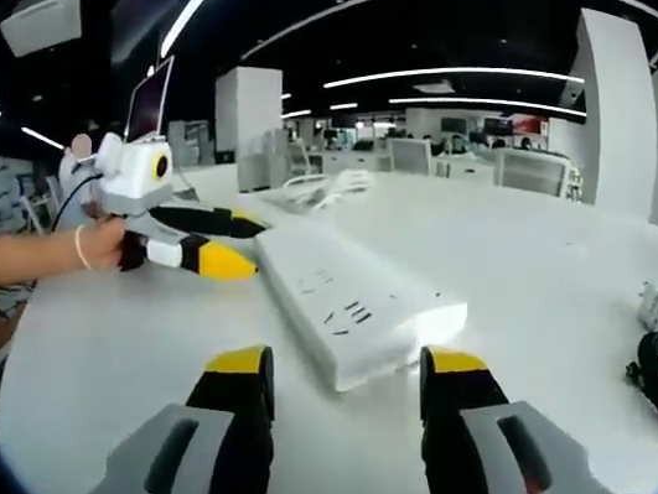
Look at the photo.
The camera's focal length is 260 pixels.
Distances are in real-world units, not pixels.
Input: How far do you reckon the point at (478,86) is from the point at (465,39)?
Output: 1.887 m
Input: How far do you reckon the point at (335,277) is from the point at (330,436)?
Output: 0.104 m
Input: How far do you reckon the point at (139,232) is from the point at (257,119)?
Output: 4.455 m
Input: Give me the range from the camera to the point at (321,409).
Output: 0.111 m
Input: Is it the case that the point at (257,119) lies farther from the camera than the point at (139,232)? Return a boolean.
Output: True
Input: Please tell me the depth of the point at (335,277) as seen from the camera.
Output: 0.177 m
Input: Estimate how far from the lens the point at (465,39) is.
Output: 2.464 m
Input: How far from the camera would you say the point at (330,436) is?
Output: 0.096 m
